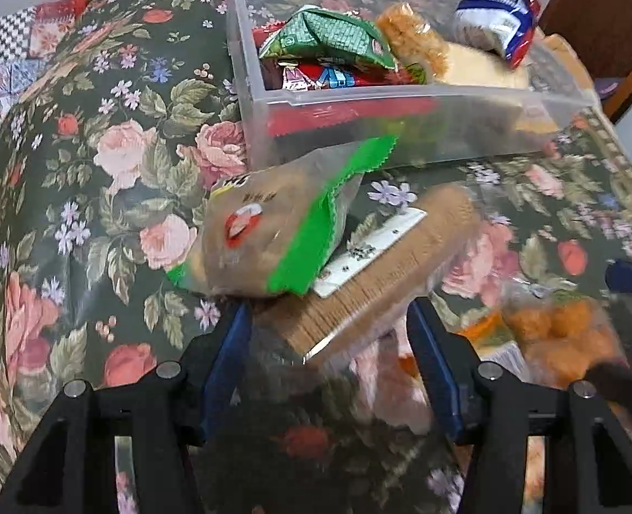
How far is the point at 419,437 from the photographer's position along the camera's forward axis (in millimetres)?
127

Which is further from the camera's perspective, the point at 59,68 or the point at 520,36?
the point at 59,68

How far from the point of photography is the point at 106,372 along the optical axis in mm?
133

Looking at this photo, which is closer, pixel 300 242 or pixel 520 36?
pixel 300 242

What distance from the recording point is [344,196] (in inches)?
4.36

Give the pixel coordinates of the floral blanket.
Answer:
[72, 203]

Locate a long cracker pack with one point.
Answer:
[386, 270]

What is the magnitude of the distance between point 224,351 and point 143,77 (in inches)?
8.12

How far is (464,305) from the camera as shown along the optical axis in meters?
0.155

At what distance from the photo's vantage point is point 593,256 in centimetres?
17.7

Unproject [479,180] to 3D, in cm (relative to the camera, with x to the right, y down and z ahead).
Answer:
(10.8, -4.8, 20.0)

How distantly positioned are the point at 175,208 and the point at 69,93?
12.9 cm

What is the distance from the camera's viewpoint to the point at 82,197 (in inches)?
6.26

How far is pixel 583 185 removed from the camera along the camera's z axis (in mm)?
213

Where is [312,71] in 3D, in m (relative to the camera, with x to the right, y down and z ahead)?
(-0.002, -0.089, 0.146)

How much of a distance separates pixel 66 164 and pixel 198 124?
0.302 ft

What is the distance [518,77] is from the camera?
0.180m

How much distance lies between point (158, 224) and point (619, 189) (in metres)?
0.379

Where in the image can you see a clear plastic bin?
[419,120]

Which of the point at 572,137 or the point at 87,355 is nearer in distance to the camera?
the point at 87,355
